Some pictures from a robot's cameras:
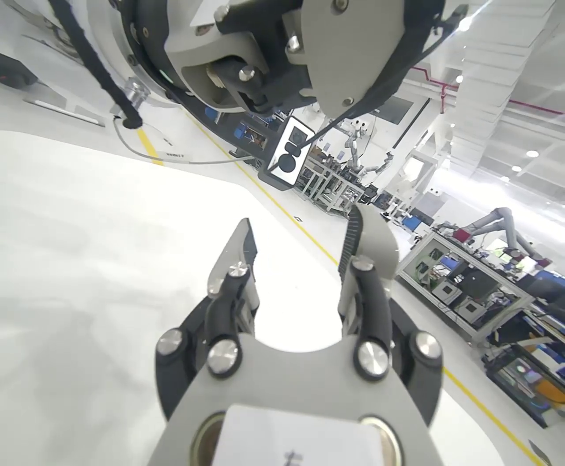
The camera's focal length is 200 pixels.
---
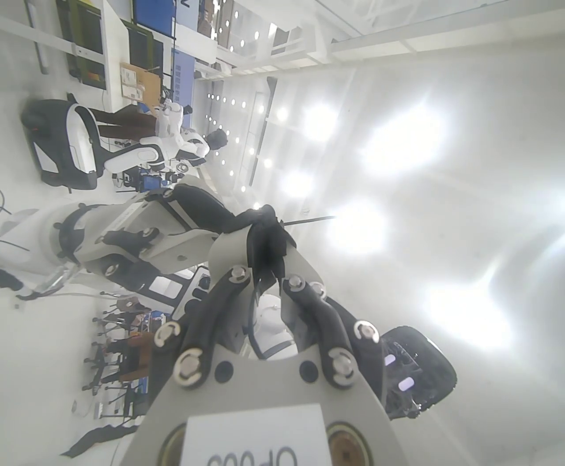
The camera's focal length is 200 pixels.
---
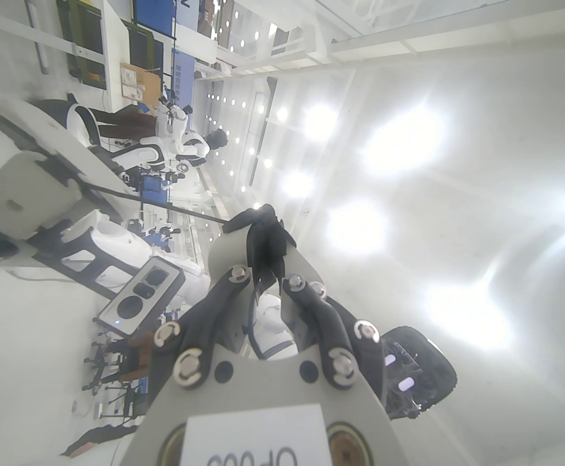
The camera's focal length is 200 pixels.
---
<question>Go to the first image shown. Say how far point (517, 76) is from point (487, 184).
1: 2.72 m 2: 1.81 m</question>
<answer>1: 2.72 m</answer>
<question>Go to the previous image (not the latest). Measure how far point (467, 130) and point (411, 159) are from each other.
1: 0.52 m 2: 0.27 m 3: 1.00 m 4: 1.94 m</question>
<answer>3: 1.00 m</answer>
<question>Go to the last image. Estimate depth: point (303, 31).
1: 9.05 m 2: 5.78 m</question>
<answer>2: 5.78 m</answer>
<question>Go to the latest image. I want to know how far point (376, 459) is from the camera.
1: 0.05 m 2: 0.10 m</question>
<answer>1: 0.05 m</answer>
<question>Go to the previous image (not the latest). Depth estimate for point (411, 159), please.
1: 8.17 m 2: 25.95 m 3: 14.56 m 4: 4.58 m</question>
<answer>4: 4.58 m</answer>
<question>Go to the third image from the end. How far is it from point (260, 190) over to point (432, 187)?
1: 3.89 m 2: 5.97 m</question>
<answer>2: 5.97 m</answer>
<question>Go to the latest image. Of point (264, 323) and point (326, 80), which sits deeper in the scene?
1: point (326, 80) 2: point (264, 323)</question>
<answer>1: point (326, 80)</answer>
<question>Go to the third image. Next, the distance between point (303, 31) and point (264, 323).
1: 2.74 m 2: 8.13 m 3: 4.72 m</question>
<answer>2: 8.13 m</answer>
